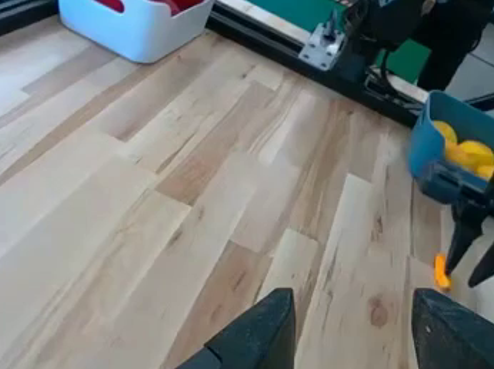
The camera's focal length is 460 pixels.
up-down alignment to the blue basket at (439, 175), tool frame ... down by 4 centimetres
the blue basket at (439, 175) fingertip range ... 33 centimetres
